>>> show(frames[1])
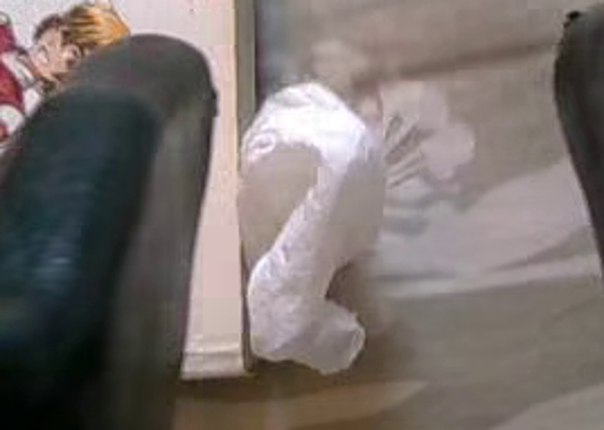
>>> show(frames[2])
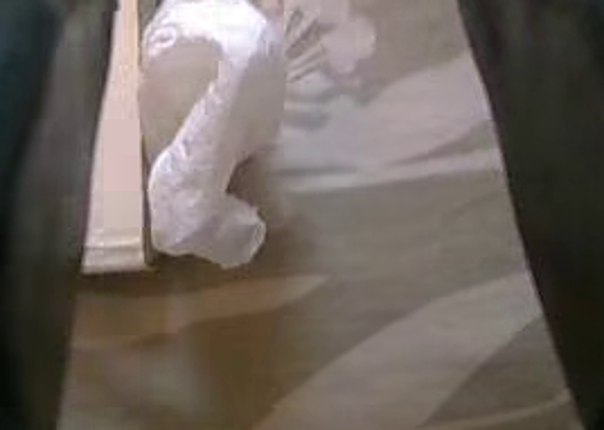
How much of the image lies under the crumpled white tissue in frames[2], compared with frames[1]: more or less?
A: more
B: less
A: more
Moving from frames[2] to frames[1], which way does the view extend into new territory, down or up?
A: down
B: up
B: up
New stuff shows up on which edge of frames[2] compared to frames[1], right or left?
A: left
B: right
B: right
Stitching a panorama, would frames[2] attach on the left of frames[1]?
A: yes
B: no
B: no
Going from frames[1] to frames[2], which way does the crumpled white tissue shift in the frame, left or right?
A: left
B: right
A: left
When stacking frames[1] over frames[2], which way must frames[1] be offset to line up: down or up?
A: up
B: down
A: up
